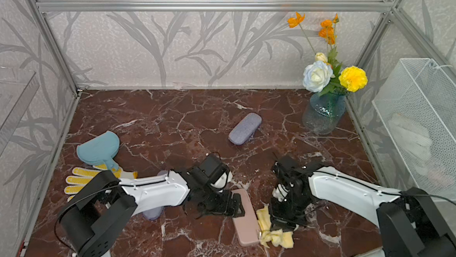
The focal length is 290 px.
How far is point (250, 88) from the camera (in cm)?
125.6
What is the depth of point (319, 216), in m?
0.89
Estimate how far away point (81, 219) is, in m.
0.48
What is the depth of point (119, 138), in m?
1.05
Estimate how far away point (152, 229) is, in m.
0.86
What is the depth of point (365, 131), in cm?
115.1
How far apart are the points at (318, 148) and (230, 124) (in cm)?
33.0
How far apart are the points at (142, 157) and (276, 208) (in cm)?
48.7
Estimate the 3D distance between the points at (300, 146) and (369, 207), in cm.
56.5
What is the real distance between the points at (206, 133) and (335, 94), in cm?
46.8
